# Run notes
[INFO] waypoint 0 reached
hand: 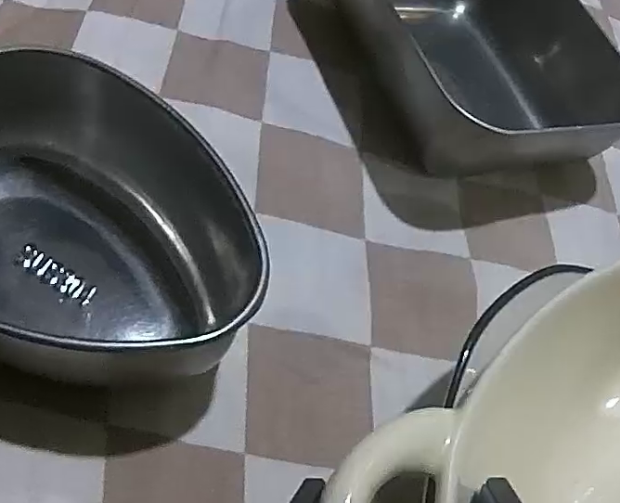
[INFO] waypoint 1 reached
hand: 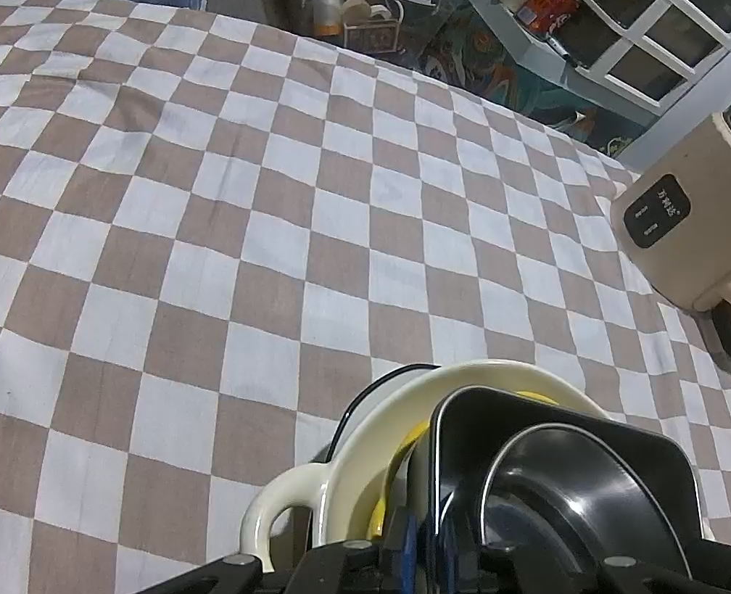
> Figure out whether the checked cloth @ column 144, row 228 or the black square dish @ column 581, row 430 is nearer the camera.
The black square dish.
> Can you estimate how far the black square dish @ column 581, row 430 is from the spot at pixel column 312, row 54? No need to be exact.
39 cm.
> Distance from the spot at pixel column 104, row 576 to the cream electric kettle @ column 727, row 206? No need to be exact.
49 cm.
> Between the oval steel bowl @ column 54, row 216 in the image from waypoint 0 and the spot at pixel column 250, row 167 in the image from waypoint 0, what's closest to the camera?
The oval steel bowl @ column 54, row 216 in the image from waypoint 0.
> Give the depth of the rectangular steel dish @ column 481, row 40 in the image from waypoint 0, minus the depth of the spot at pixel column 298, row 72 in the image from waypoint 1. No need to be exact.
-11 cm.
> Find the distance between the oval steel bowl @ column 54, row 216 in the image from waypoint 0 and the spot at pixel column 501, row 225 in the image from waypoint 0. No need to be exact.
16 cm.
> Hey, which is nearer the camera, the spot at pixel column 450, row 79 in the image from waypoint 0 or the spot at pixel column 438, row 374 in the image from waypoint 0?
The spot at pixel column 438, row 374 in the image from waypoint 0.
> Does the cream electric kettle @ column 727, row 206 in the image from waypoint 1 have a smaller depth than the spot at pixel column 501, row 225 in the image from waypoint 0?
No.
